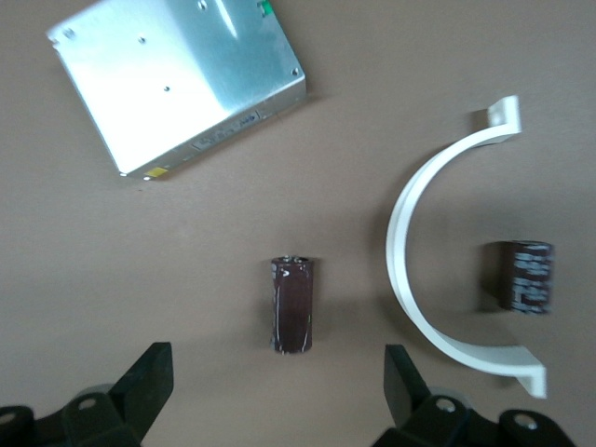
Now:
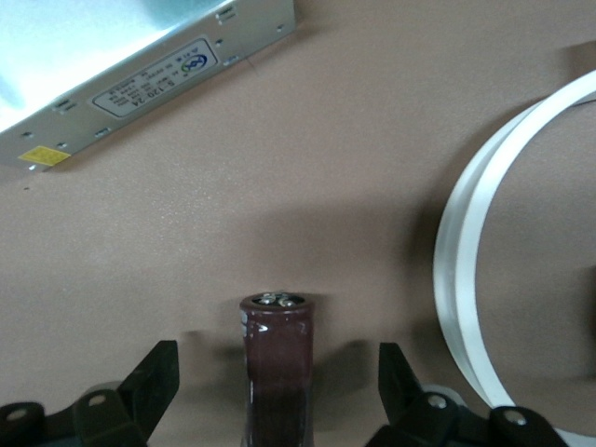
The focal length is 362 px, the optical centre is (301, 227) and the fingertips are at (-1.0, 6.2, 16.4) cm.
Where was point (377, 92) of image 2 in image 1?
[355, 136]
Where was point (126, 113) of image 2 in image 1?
[204, 147]
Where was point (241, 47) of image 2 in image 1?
[274, 109]
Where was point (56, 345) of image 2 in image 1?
[156, 285]
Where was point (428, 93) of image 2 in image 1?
[385, 138]
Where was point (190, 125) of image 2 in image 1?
[241, 153]
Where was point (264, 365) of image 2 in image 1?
[285, 294]
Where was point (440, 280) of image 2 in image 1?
[388, 252]
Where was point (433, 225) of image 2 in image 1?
[386, 219]
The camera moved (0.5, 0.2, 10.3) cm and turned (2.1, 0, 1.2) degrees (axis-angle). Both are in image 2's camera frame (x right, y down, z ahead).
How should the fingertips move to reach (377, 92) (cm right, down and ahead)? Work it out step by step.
Same point in image 1: (355, 136)
Lens distortion: small
With the camera's turn undone = (355, 136) rotated by (-2.1, 0, -1.2) degrees = (353, 149)
Disparity in y = 149 - 92 = 57 px
Pixels from centre = 149 - 227 = -78 px
Depth = (focal length * move down - pixels from centre * move ahead) / disparity = (362 * 0.2 - (-78) * 10.3) / 57 = (72.4 - (-803.4)) / 57 = 875.8 / 57 = 15.4 cm
Right of the camera = (x - centre x) * depth / focal length = (377 - 301) * 15.4 / 362 = 3.2 cm
Down from the camera = (y - centre y) * depth / focal length = (92 - 227) * 15.4 / 362 = -5.7 cm
Offset = (right, down, depth) - fingertips = (3.2, -5.7, 15.4) - (-1.0, 6.2, 16.4) = (4.2, -11.9, -1.0) cm
Between the fingers? no
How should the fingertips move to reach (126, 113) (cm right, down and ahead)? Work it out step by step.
Same point in image 1: (204, 147)
Lens distortion: small
With the camera's turn undone = (204, 147) rotated by (-2.1, 0, -1.2) degrees = (203, 163)
Disparity in x = 203 - 126 = 77 px
Pixels from centre = 203 - 301 = -98 px
Depth = (focal length * move right - pixels from centre * move ahead) / disparity = (362 * 0.5 - (-98) * 10.3) / 77 = (181 - (-1009.4)) / 77 = 1190.4 / 77 = 15.5 cm
Right of the camera = (x - centre x) * depth / focal length = (126 - 301) * 15.5 / 362 = -7.5 cm
Down from the camera = (y - centre y) * depth / focal length = (113 - 227) * 15.5 / 362 = -4.9 cm
Offset = (right, down, depth) - fingertips = (-7.5, -4.9, 15.5) - (-1.0, 6.2, 16.4) = (-6.5, -11.1, -0.9) cm
Between the fingers? no
